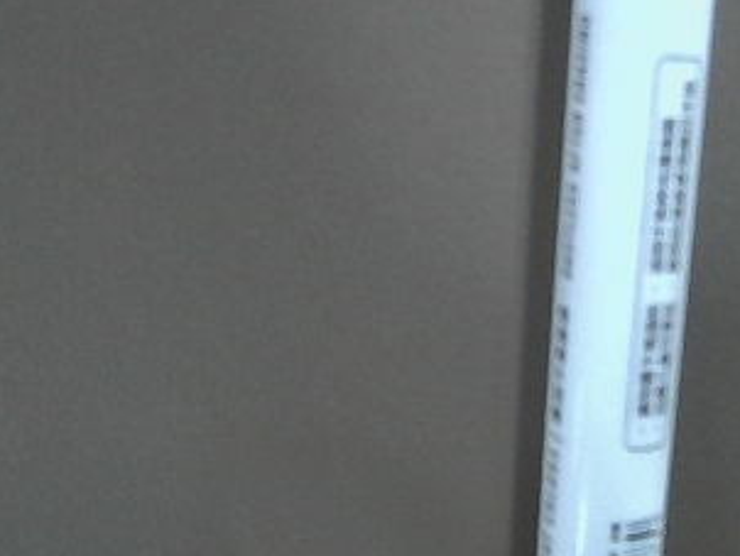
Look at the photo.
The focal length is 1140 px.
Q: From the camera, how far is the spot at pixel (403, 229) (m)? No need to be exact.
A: ~0.14 m
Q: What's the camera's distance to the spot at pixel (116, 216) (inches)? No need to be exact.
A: ~6 in
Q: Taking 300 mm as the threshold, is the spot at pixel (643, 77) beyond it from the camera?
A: no
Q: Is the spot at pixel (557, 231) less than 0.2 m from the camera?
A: yes
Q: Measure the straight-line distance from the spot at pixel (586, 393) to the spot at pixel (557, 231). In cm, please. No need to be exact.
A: ~2 cm
